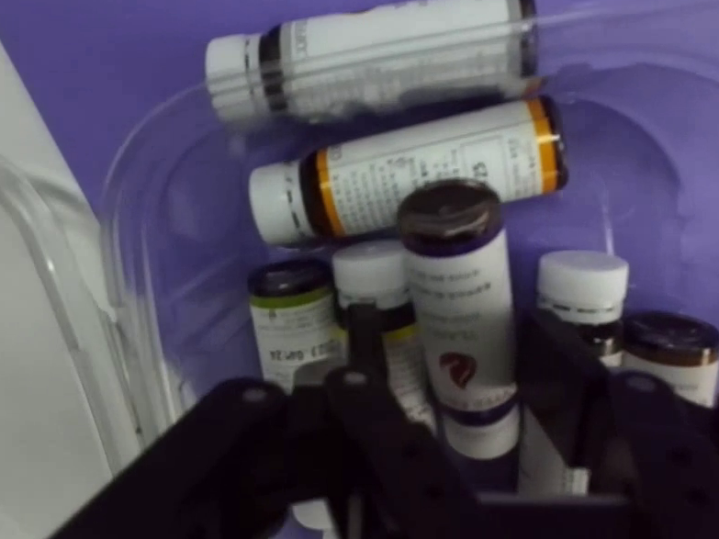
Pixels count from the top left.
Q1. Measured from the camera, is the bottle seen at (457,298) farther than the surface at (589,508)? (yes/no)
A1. yes

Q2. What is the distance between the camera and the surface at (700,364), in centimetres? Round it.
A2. It's roughly 17 cm from the lens.

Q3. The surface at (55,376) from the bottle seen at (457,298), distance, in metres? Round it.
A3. About 0.14 m, straight-line.

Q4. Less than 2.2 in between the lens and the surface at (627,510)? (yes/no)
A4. no

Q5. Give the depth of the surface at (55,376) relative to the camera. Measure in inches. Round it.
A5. 9 in, roughly.

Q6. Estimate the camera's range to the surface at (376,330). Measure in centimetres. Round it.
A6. Roughly 15 cm from the viewpoint.

